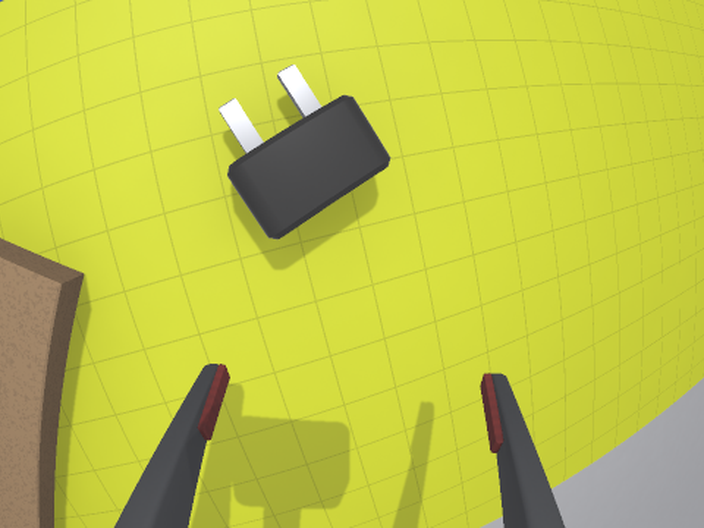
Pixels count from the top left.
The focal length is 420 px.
Tell me the distance from the camera to the plug at [302, 157].
approximately 12 cm
Is pixel [339, 143] less than 30 cm out from the lens? (Y/N)
Y
Report the depth value at pixel [404, 41].
approximately 15 cm
Has pixel [512, 313] got more than 7 cm of space between it and the camera? (Y/N)
Y
Q: distance between pixel [404, 41] and the plug at [302, 157]?
approximately 7 cm
